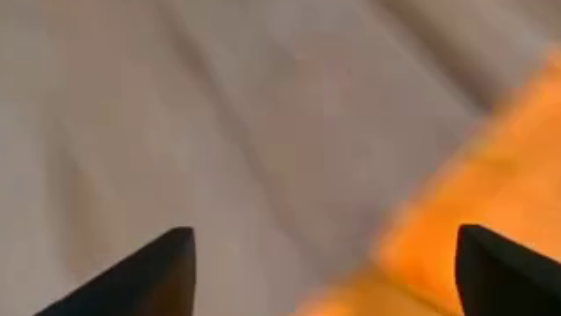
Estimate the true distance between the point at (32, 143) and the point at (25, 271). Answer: 8.5 cm
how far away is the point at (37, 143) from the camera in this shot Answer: 35.9 cm
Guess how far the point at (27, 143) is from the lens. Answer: 36.3 cm
